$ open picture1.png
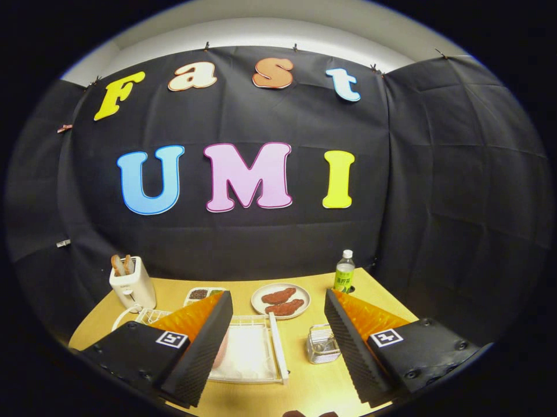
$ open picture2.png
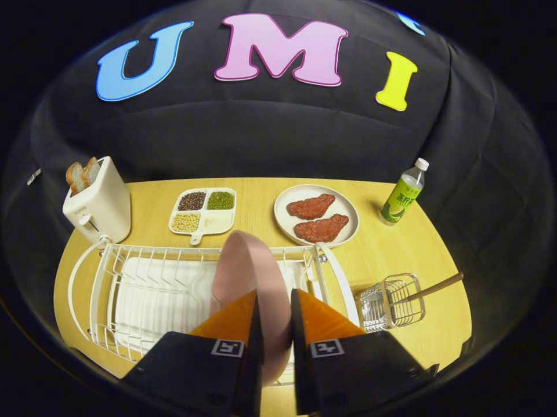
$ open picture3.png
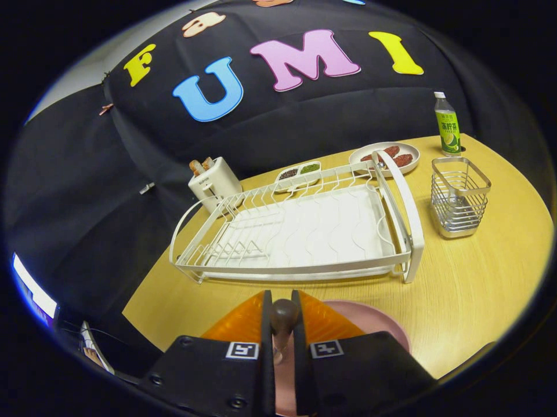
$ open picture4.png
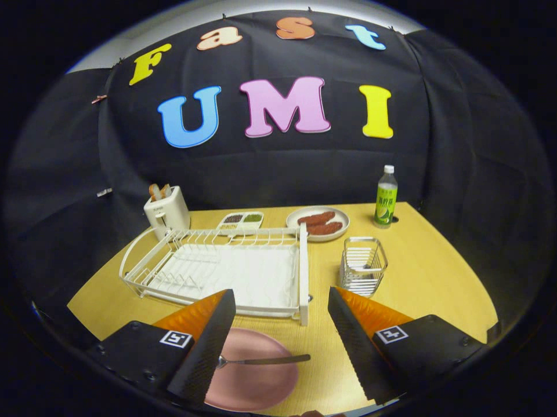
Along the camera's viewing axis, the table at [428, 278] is 11.8 in out.
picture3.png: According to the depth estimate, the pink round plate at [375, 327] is 5.7 in from the camera.
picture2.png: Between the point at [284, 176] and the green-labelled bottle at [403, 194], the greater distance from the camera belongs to the point at [284, 176].
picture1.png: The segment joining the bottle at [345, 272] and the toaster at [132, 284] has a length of 26.0 in.
